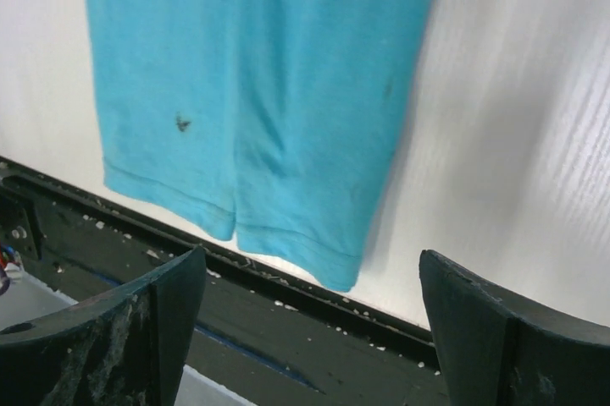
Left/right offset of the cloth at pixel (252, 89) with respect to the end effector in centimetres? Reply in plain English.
Around 3.3 cm to the left.

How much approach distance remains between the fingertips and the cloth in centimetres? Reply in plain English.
Estimated 9.5 cm.

